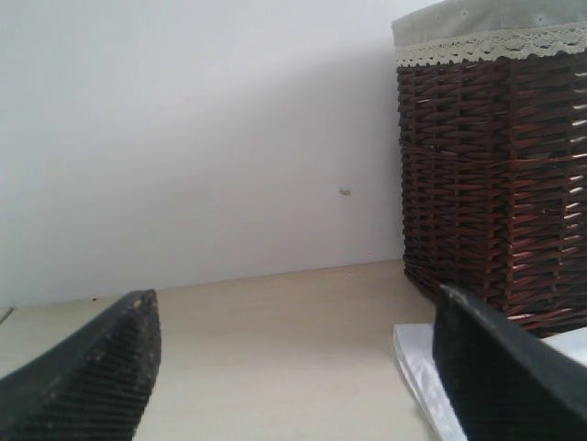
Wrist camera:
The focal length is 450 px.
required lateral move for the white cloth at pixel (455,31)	right
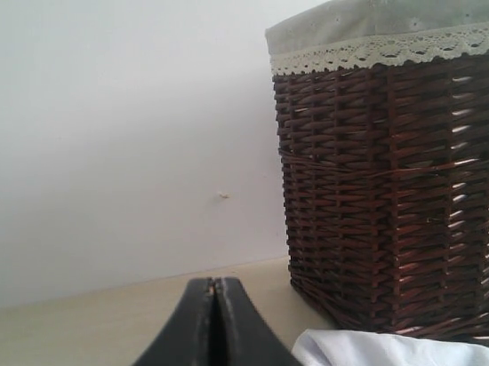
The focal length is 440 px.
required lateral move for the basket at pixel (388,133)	right
